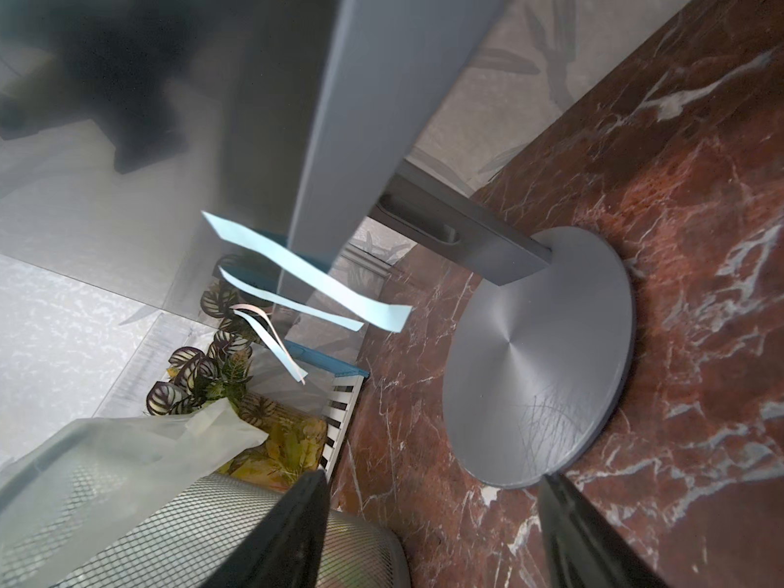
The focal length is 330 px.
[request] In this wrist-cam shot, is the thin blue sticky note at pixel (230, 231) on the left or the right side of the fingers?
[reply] The thin blue sticky note at pixel (230, 231) lies to the gripper's left.
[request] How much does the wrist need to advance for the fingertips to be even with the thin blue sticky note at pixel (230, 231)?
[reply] Looking down the gripper's axis, the fingertips are behind the thin blue sticky note at pixel (230, 231) by 5.2 cm.
